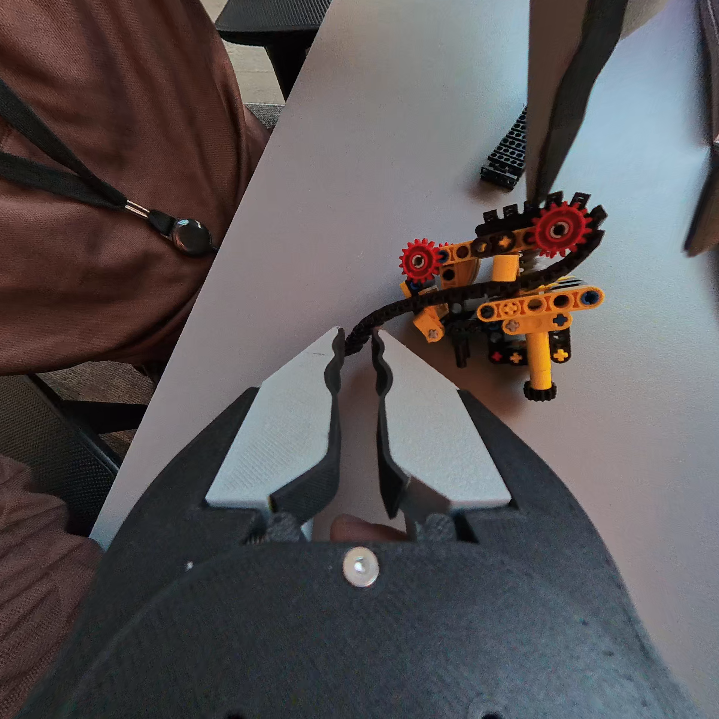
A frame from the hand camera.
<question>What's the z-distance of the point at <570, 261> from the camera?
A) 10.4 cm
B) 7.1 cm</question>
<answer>A</answer>
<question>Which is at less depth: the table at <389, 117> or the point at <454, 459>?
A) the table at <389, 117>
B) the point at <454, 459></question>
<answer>B</answer>
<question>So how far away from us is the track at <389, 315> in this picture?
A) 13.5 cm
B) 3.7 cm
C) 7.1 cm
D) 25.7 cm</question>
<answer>A</answer>
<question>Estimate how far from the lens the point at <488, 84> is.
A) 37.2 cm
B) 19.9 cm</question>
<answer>B</answer>
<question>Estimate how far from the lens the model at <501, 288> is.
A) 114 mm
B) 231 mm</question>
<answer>A</answer>
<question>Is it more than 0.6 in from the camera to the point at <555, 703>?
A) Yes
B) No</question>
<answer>A</answer>
